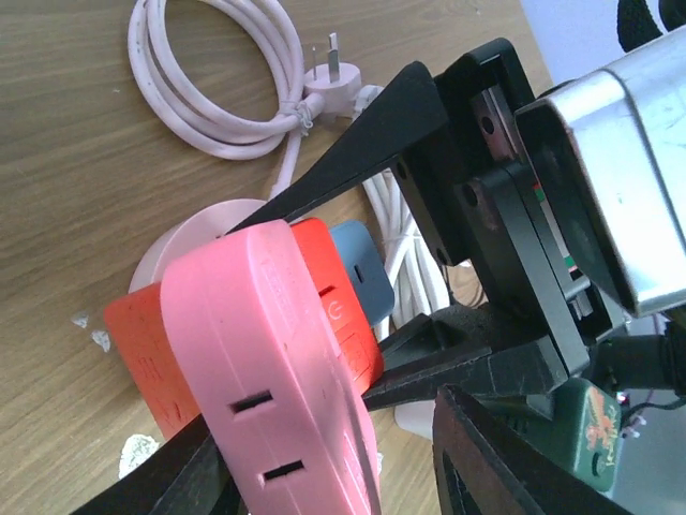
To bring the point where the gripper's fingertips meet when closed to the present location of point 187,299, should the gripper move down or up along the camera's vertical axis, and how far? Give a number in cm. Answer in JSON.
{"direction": "up", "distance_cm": 2.7}

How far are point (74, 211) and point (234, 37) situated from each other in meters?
0.138

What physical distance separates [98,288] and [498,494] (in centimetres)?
16.4

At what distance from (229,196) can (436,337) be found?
125 mm

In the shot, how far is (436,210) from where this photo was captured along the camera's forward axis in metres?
0.163

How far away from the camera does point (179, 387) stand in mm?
124

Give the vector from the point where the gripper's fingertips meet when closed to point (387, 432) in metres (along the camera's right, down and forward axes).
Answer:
(0.028, 0.072, 0.165)

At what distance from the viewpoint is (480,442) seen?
2.79 inches

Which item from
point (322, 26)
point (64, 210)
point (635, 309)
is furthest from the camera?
point (322, 26)

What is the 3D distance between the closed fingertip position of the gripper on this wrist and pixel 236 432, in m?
0.027

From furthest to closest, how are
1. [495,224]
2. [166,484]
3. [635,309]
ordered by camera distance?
1. [495,224]
2. [635,309]
3. [166,484]

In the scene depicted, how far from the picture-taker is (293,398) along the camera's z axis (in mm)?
77

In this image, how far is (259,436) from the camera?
0.078 meters

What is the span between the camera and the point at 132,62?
0.185 metres

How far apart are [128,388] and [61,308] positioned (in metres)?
0.041

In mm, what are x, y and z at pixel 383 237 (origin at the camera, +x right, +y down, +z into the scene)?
(27, -16, 275)

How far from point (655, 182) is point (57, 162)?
0.643ft

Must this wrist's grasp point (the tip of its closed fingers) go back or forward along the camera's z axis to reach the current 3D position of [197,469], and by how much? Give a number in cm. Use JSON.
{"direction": "back", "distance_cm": 2.7}

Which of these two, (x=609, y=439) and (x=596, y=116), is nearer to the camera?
(x=596, y=116)

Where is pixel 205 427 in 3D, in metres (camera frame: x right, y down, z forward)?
(-0.025, 0.030, 0.077)

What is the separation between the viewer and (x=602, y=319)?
135 mm

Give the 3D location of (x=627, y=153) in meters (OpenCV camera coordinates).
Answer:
(0.050, -0.019, 0.072)

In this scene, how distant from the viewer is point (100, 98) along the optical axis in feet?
0.603

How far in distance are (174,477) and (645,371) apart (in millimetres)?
552

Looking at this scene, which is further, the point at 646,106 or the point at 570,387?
the point at 570,387

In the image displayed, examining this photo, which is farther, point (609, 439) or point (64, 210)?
point (609, 439)

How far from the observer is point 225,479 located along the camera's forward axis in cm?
8.0
